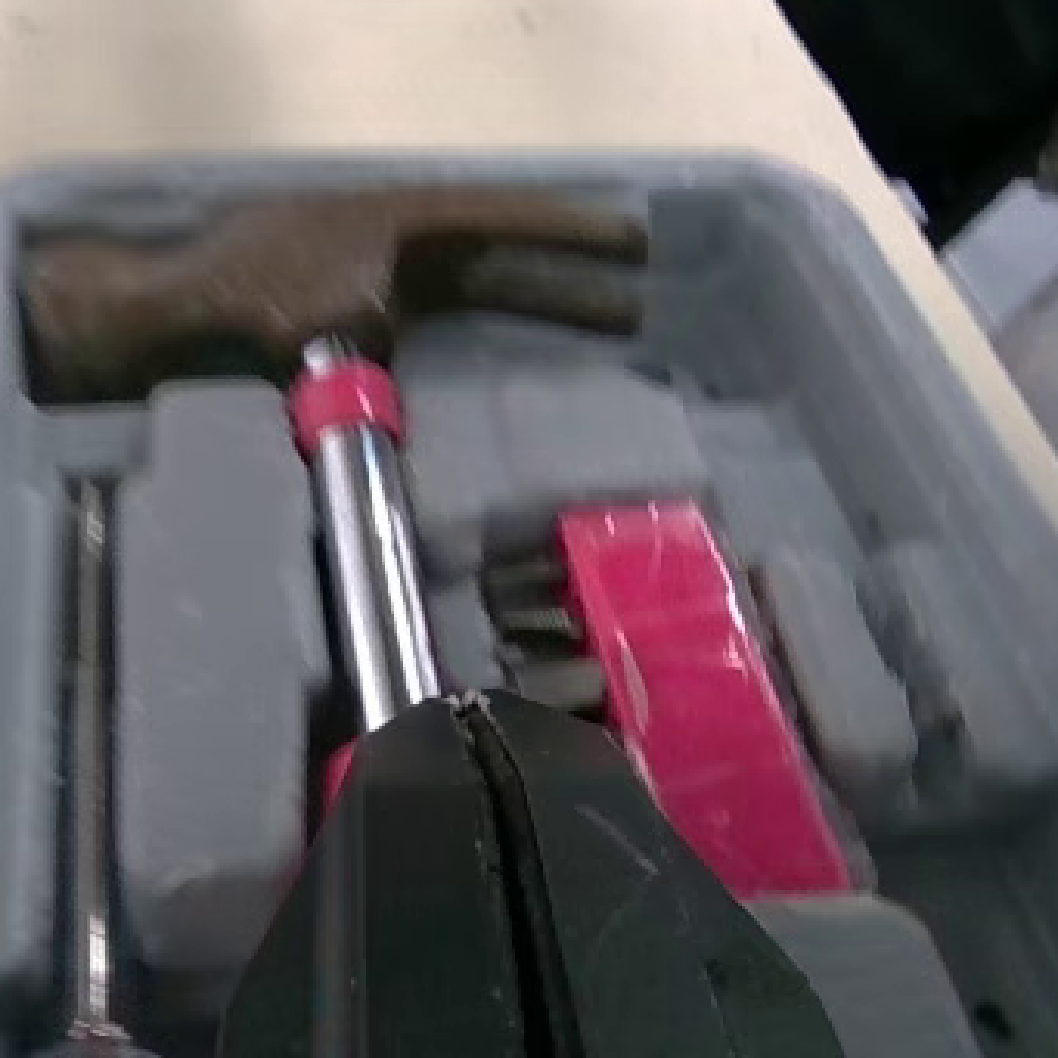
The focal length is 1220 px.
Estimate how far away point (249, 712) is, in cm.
11.6
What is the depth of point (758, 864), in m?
0.108
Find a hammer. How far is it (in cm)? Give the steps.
Position in the image: (283, 271)
Opposite edges: (31, 323), (643, 239)
Size in the image = √((643 - 31)² + (323 - 239)²) = 618 px
Real size ≈ 7.6 cm
Distance from the camera = focal length × real size / size in the image = 1220 × 7.6 / 618 = 15.0 cm
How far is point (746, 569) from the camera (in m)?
0.130
